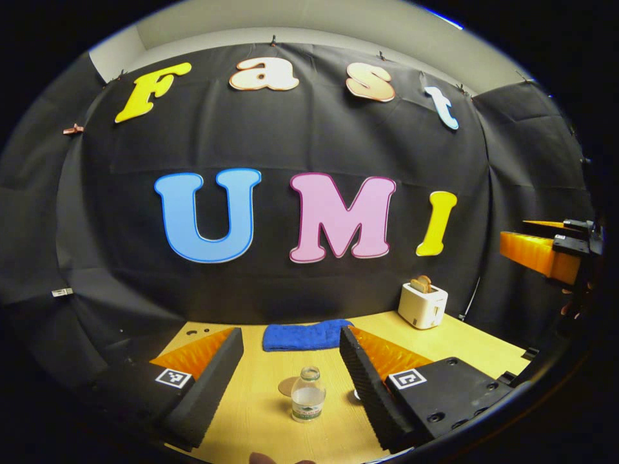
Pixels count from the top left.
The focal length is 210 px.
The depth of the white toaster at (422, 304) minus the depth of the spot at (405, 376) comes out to 59.8 cm.
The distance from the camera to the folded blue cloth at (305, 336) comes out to 64.6 cm.
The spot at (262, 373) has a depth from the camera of 46.4 cm.
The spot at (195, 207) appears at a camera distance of 56.5 cm.
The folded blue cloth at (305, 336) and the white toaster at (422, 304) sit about 45.2 cm from each other.
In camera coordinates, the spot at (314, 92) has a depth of 58.2 cm.
